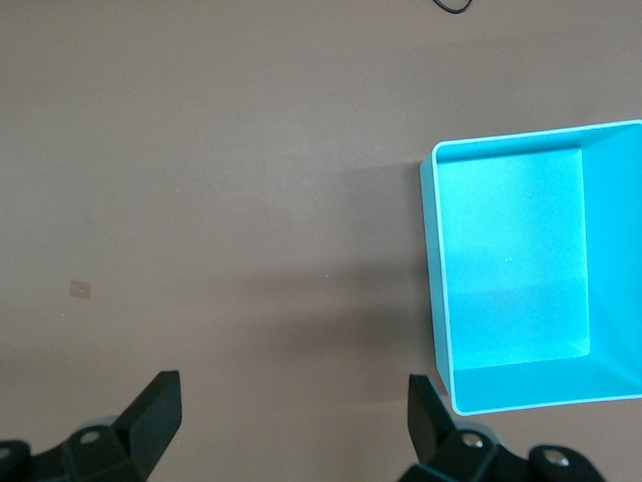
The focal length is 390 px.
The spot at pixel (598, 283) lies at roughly 20.4 in from the camera.
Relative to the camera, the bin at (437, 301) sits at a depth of 19.3 in.
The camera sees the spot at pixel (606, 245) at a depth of 19.5 in.
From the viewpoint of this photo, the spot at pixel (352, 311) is 21.5 in away.
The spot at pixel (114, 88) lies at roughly 20.6 in from the camera.
